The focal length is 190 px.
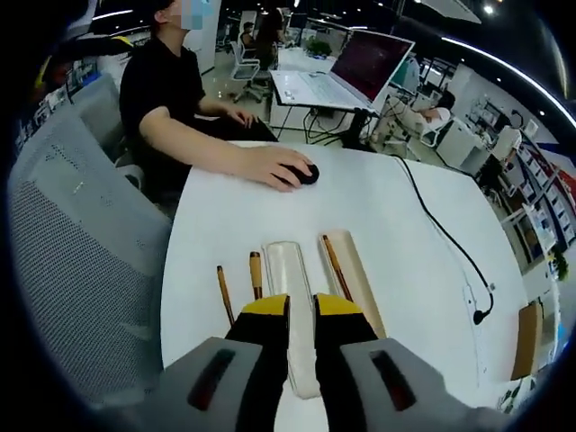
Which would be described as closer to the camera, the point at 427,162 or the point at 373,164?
the point at 373,164

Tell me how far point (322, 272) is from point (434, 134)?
250.5 cm

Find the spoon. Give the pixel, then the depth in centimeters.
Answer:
(256, 273), 25.3 centimeters

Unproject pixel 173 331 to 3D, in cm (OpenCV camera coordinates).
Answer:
(-16.9, 16.4, 17.5)

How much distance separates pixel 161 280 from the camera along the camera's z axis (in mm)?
236

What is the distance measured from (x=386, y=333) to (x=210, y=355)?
257 millimetres

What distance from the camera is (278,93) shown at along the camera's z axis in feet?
1.405

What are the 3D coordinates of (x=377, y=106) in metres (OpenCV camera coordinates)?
(0.820, -1.072, 1.643)

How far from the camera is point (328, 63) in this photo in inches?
78.22

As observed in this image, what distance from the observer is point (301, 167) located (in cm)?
36.0

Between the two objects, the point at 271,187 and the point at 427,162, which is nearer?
the point at 271,187

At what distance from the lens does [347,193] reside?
394 mm

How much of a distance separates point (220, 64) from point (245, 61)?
286.5 cm

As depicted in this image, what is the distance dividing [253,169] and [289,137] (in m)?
1.791

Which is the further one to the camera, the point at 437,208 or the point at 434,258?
the point at 437,208

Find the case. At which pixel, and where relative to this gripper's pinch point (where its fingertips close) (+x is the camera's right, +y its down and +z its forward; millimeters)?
[353, 279], offset (70, 48, 133)

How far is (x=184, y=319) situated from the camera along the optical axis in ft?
0.626

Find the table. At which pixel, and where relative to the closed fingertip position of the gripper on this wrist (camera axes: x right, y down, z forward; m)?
(405, 234), offset (0.212, -0.004, 0.224)

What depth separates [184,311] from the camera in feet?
0.649

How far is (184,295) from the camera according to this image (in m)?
0.212

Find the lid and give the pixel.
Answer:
[293, 317]
